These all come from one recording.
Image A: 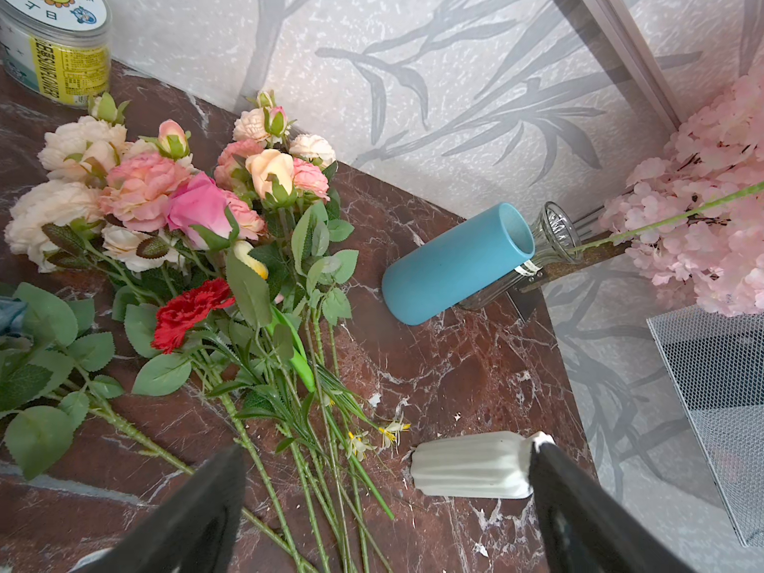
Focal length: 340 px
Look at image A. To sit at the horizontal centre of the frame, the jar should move right.
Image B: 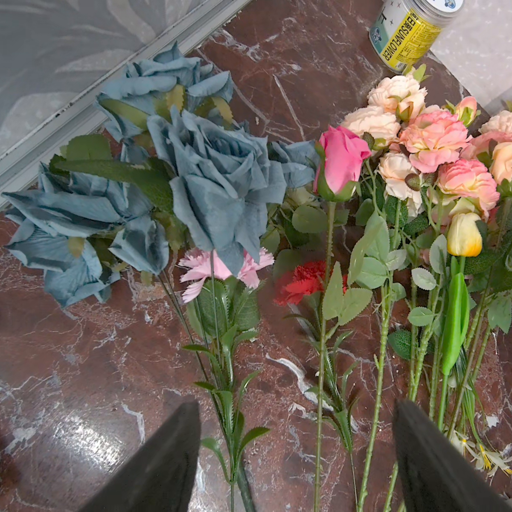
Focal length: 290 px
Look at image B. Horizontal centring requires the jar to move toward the left.
